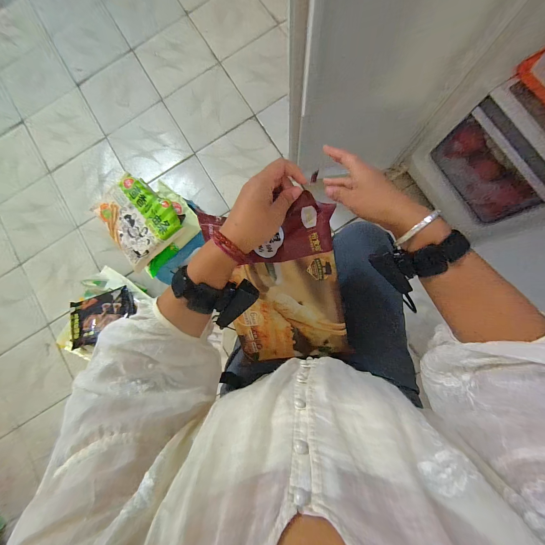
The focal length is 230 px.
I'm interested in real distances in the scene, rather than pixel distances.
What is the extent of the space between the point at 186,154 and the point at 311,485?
116.8cm

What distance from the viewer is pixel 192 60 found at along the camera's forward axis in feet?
3.421

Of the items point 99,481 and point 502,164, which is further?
point 502,164

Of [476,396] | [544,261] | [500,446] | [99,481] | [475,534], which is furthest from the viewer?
[544,261]

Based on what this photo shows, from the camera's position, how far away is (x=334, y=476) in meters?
0.180

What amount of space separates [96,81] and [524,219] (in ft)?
5.779

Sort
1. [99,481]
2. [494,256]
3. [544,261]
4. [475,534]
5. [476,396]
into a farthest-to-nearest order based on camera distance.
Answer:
[494,256] → [544,261] → [476,396] → [99,481] → [475,534]

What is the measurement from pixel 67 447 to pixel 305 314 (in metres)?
0.302

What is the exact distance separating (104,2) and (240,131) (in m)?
0.982

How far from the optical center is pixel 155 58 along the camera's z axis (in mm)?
1088

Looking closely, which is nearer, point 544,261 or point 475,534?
point 475,534

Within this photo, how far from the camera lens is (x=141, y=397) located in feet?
0.809

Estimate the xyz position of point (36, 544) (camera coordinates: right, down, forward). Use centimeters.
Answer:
(-15.0, 17.3, 14.9)

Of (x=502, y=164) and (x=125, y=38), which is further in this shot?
(x=125, y=38)

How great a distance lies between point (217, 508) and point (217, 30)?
5.295 feet

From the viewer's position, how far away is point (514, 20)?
0.395 m

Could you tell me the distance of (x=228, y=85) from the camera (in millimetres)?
1000

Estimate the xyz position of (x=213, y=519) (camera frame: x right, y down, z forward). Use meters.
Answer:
(-0.039, 0.164, 0.155)

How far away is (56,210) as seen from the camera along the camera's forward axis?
3.723 feet

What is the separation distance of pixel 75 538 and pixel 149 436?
0.072 meters

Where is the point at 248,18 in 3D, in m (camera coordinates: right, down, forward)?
(-0.109, -1.174, 1.083)

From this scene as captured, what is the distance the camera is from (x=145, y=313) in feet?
0.885

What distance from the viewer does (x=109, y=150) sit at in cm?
104.0
